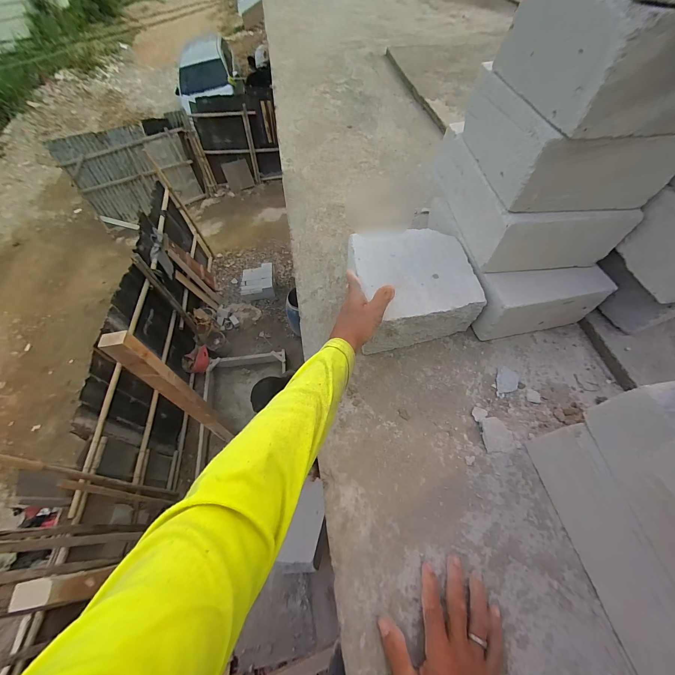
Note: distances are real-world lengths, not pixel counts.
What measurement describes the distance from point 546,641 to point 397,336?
0.41m

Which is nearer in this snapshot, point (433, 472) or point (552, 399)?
point (433, 472)

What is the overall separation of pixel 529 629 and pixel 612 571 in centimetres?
11.5

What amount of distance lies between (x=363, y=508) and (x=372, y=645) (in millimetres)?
135

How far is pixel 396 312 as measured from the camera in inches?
17.97

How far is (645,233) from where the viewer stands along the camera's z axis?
1.442ft

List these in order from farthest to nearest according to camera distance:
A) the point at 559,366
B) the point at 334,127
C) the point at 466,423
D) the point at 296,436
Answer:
the point at 334,127, the point at 559,366, the point at 466,423, the point at 296,436

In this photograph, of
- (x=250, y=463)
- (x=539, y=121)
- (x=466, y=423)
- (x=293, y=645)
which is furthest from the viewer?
(x=293, y=645)

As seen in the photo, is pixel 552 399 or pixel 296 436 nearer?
pixel 296 436

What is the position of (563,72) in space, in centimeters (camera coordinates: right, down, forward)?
(25.3, -29.7, 33.5)

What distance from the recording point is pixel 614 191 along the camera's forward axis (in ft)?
1.31

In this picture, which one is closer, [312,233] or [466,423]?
[466,423]

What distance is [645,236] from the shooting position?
440 millimetres

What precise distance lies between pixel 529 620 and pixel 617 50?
60.1 cm

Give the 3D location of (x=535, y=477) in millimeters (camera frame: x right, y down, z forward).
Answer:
(283, 200, 426)

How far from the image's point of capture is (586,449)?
35.3cm

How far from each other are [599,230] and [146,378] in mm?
1169

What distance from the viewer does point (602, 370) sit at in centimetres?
51.4

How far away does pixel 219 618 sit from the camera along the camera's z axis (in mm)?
174

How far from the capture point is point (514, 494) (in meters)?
0.42

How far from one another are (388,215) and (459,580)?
0.71 meters

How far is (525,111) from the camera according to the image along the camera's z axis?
384 mm

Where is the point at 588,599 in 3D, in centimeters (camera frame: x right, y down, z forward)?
(29.9, 31.3, 35.7)
